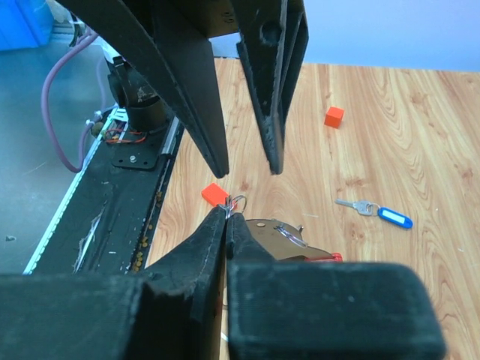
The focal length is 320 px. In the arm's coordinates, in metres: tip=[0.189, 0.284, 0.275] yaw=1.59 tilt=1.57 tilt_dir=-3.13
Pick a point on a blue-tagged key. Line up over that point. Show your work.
Blue-tagged key: pixel (388, 214)
Going straight down, the gripper lands at: (226, 348)
Gap right in the picture ≈ 0.220 m
Gap up in the picture ≈ 0.167 m
Picture right, in the arm's axes = (cos(yaw), sin(yaw)) = (cos(1.59), sin(1.59)) = (-0.019, 1.000)
Picture up, in the arm's axes = (-sin(yaw), cos(yaw)) = (-1.000, -0.019)
Move = gap right × picture right + gap up × picture up = 0.220 × (-0.019, 1.000) + 0.167 × (-1.000, -0.019) = (-0.171, 0.217) m
New position = tip + move = (0.189, 0.284) + (-0.171, 0.217) = (0.018, 0.501) m
Distance to move = √((-0.171)² + 0.217²) = 0.276 m
Lined up before the move (within 0.02 m)? 0.276 ≥ 0.02, so no
